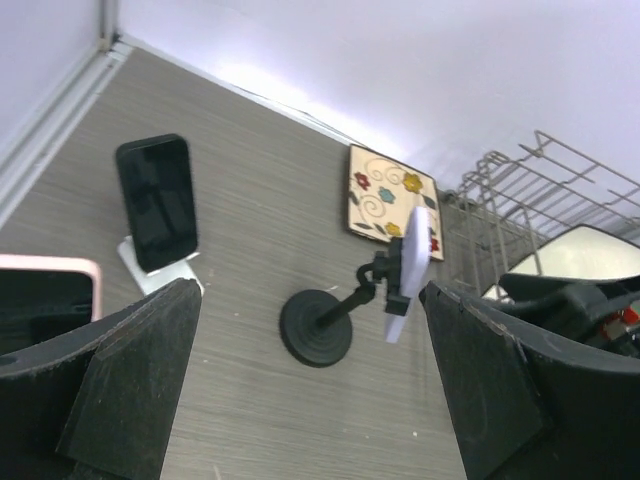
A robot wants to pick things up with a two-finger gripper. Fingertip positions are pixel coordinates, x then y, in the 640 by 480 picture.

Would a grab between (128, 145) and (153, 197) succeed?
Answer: Yes

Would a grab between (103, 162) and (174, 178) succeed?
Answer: No

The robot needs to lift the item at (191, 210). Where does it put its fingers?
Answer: [[108, 181], [193, 159]]

